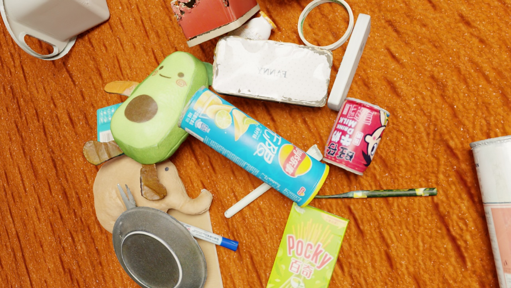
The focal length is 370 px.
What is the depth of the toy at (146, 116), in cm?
58.7
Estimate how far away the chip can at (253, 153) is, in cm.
51.7
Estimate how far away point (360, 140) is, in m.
0.478
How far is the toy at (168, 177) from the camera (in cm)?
62.9
